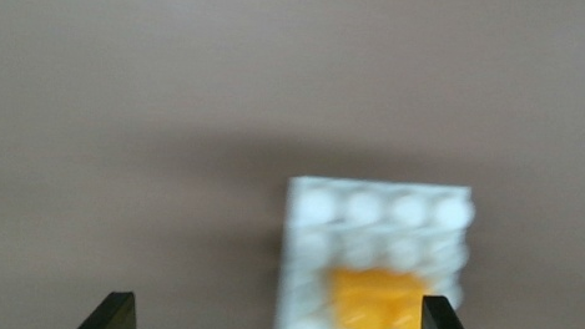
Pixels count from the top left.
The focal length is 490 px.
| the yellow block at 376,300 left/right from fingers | 2 inches to the right |
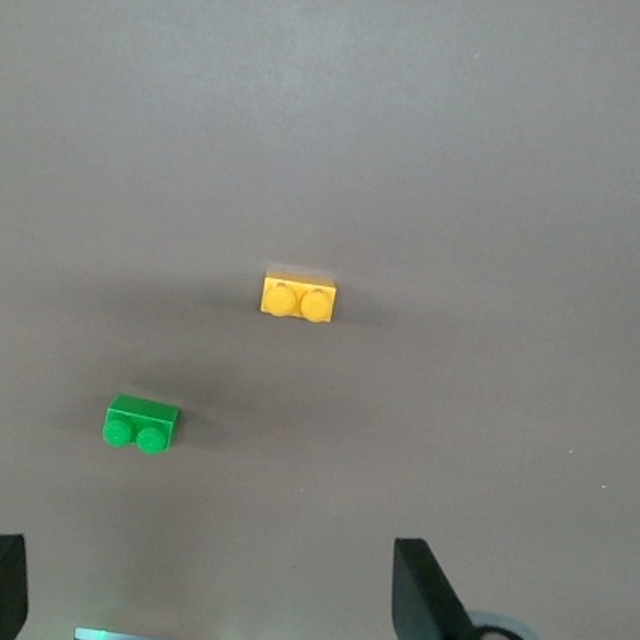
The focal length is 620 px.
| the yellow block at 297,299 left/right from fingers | 2 inches to the right |
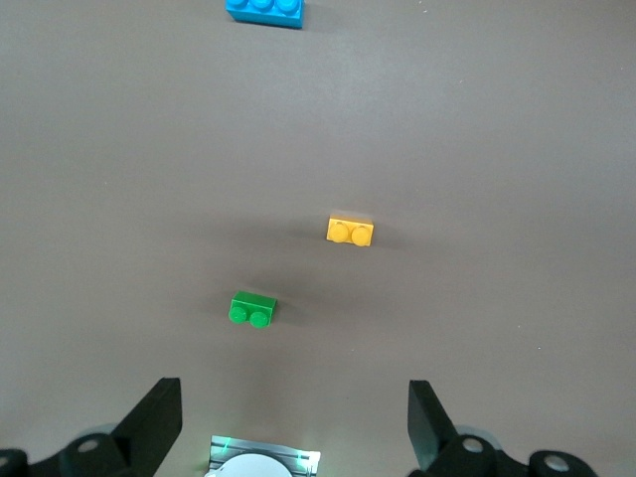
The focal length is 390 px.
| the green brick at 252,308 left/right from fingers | 4 inches to the left |
